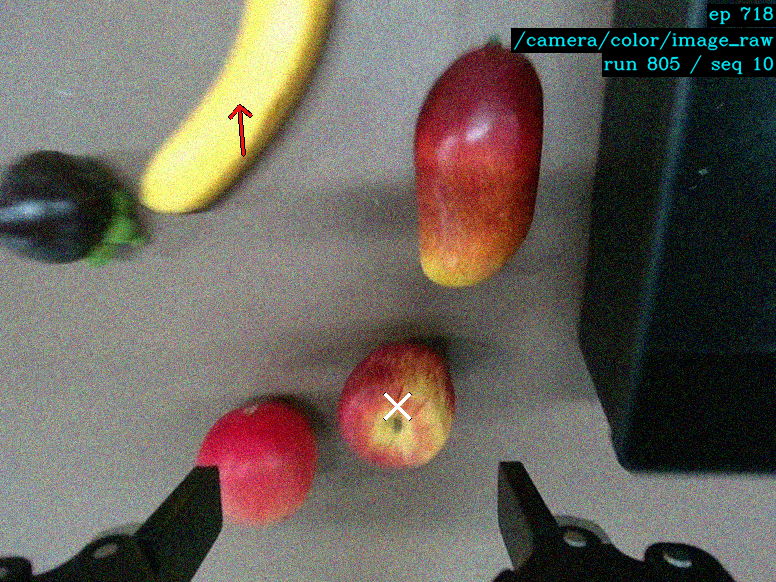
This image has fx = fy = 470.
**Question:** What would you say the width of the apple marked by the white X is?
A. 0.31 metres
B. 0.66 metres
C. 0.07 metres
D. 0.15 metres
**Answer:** C.

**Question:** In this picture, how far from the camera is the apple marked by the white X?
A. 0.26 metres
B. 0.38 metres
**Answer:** A.

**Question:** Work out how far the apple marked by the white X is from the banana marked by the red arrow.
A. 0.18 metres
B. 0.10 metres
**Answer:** A.

